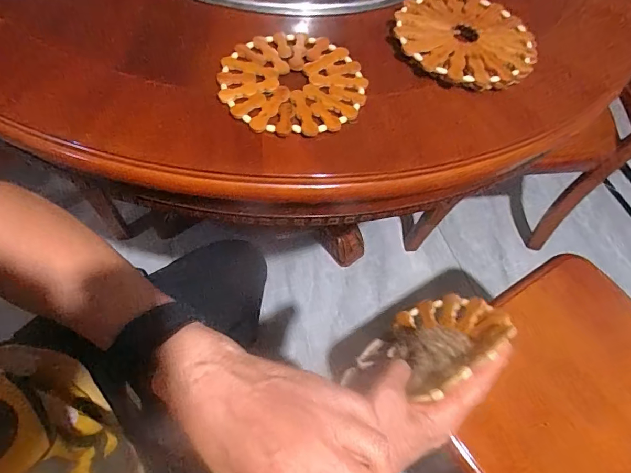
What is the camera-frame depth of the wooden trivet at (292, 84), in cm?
46.2
